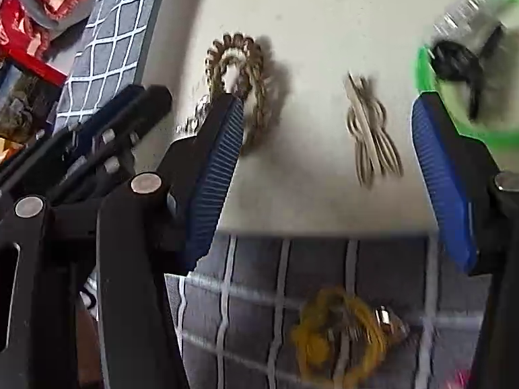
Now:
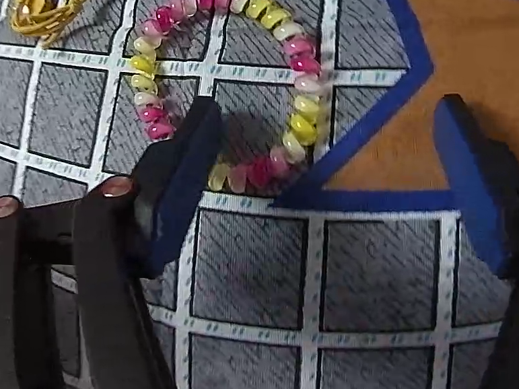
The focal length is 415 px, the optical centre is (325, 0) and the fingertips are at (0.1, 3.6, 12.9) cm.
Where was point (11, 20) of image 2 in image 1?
[296, 359]
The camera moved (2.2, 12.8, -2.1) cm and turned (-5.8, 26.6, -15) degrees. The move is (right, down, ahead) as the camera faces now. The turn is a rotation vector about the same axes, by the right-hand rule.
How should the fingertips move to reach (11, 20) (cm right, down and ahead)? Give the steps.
In image 1: (296, 359)
Lens distortion: too large to triangulate
Estimated depth ≈ 13.9 cm
Right of the camera ≈ -13.3 cm
Down from the camera ≈ 0.9 cm
Offset = (right, down, depth) − fingertips = (-13.3, 0.9, 13.9) − (0.1, 3.6, 12.9) = (-13.4, -2.7, 1.0) cm
Between the fingers? no
